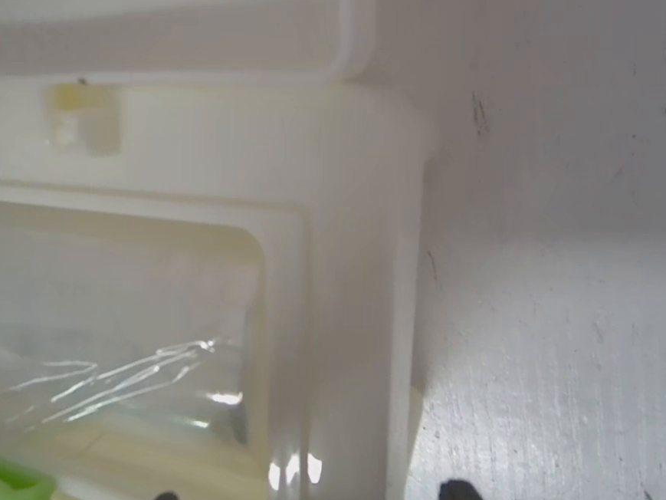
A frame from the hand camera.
Input: Could you estimate how far the surface at column 473, row 281 is from the camera (meters)? Answer in JSON.
Output: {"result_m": 0.151}
Input: Could you estimate how far the surface at column 435, row 380 is from the camera (meters)? Answer in JSON.
Output: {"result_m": 0.160}
Input: Could you estimate how far the surface at column 546, row 136 is from the camera (meters)? Answer in JSON.
Output: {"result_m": 0.138}
Input: Could you estimate how far the surface at column 631, row 156 is from the camera (meters)? Answer in JSON.
Output: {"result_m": 0.136}
Input: Could you estimate how far the surface at column 599, row 324 is from the camera (meters)? Answer in JSON.
Output: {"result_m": 0.147}
Input: Could you estimate how far the surface at column 444, row 215 is from the camera (meters)? Answer in JSON.
Output: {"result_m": 0.148}
Input: What's the z-distance of the surface at column 613, row 211 from the camera (meters)? Answer in JSON.
Output: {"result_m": 0.139}
Input: Give me the direct distance from the surface at column 473, row 281 to the surface at column 546, row 136. (Unit: meters) Answer in JSON.
Output: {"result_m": 0.040}
